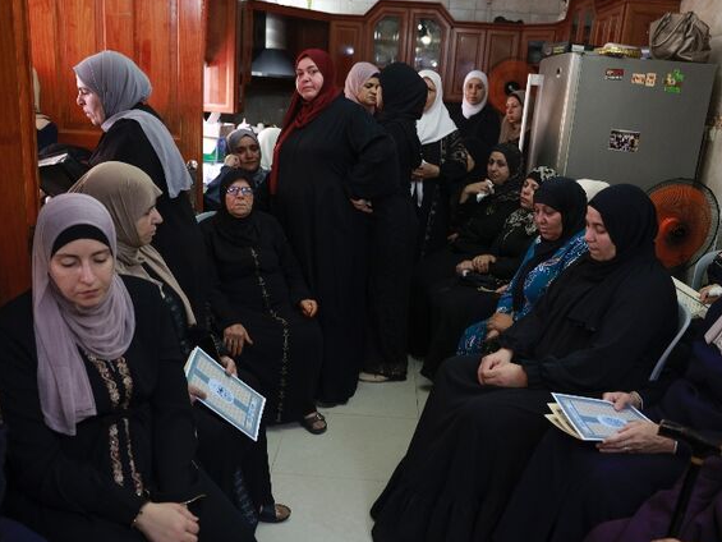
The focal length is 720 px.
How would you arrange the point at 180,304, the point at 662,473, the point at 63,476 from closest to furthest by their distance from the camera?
the point at 63,476 < the point at 662,473 < the point at 180,304

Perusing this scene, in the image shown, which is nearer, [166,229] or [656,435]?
[656,435]

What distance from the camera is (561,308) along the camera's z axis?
7.99 feet

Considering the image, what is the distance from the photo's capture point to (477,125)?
214 inches

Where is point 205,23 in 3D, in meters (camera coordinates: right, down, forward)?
(-0.82, -1.30, 3.87)

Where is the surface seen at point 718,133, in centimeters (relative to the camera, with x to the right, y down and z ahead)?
(205, -78, 414)

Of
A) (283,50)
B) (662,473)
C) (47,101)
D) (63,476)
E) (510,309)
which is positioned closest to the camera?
(63,476)

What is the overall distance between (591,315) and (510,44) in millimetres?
5516

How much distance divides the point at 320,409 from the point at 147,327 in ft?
5.69

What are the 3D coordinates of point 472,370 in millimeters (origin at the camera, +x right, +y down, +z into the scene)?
(395, 353, 2528)

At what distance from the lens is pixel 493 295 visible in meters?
3.61

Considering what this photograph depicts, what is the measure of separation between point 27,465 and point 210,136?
473 centimetres

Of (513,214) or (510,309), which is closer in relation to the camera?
(510,309)

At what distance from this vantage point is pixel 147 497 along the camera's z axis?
1.64 metres

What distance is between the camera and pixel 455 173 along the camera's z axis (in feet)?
14.6

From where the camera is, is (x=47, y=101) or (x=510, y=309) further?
(x=47, y=101)

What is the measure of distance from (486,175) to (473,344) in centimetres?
175

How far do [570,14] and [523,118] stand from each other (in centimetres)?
207

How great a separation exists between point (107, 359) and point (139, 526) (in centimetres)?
38

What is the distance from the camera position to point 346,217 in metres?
3.39

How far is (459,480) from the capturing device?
2.19 m

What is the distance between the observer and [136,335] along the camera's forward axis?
1730mm

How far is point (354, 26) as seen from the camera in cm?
735
